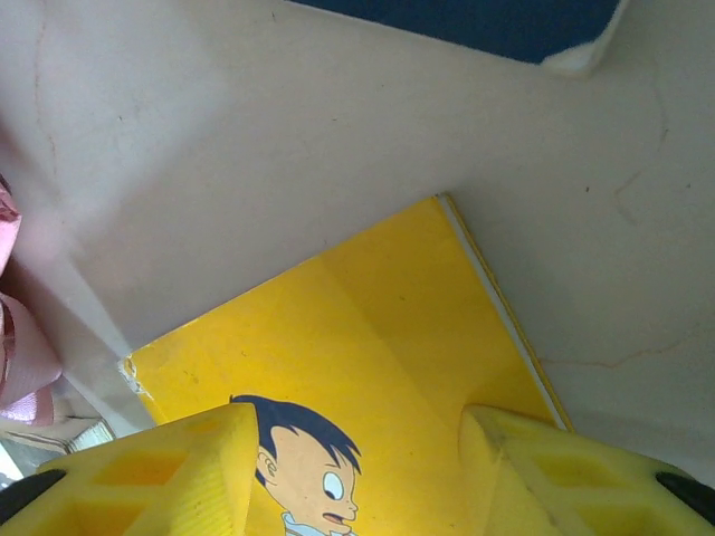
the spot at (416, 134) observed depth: 8.6 cm.
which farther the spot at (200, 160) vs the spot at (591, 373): The spot at (200, 160).
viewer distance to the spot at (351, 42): 8.6 cm.
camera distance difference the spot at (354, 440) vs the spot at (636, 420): 2.9 cm.
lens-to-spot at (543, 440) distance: 7.4 cm.
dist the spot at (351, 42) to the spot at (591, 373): 8.1 cm.
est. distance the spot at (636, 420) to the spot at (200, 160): 11.9 cm.
